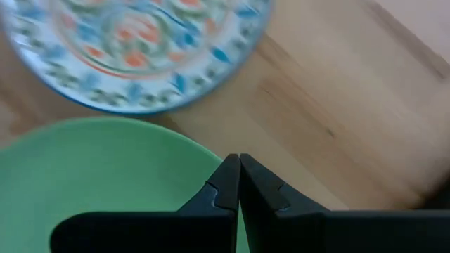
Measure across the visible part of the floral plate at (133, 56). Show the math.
Actual size ≈ 16.5 cm
Opposite edges: (21, 56), (246, 56)
Apparent size = 246 − 21 = 225 px
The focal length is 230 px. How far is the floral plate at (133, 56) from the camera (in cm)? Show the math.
Distance from the camera = focal length × actual size / apparent size = 230 × 16.5 / 225 = 16.9 cm
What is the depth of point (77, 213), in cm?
17.3
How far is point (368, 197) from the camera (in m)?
0.169
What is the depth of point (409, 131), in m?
0.168
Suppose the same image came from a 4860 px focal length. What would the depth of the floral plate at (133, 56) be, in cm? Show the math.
Distance from the camera = focal length × actual size / apparent size = 4860 × 16.5 / 225 = 356.4 cm
